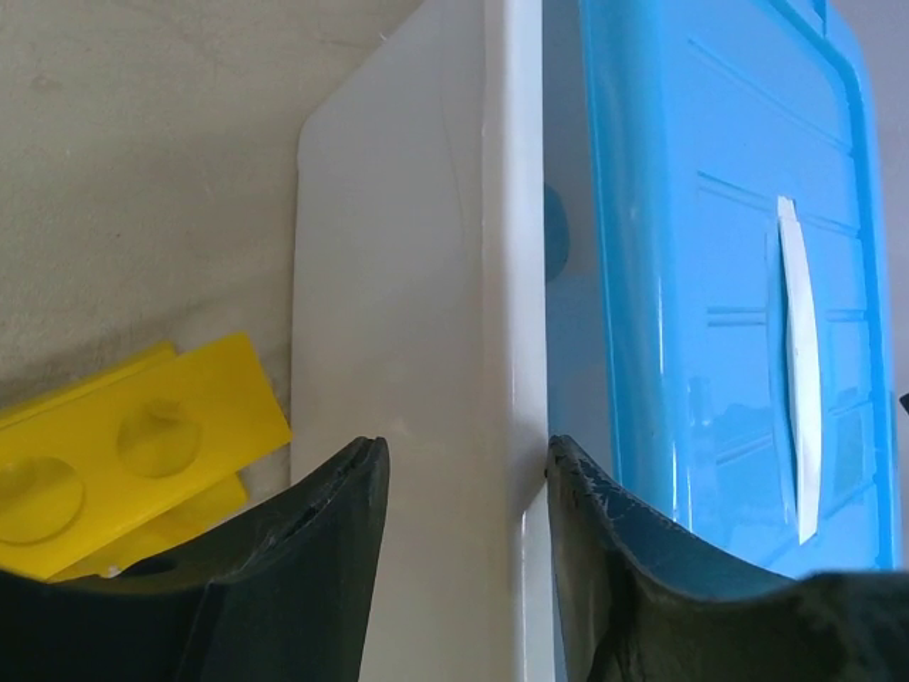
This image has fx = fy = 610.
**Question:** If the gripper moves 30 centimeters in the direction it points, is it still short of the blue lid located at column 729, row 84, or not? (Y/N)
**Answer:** N

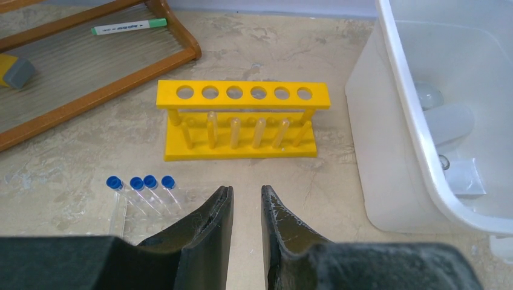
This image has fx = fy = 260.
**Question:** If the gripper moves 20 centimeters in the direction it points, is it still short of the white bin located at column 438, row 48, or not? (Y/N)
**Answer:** Y

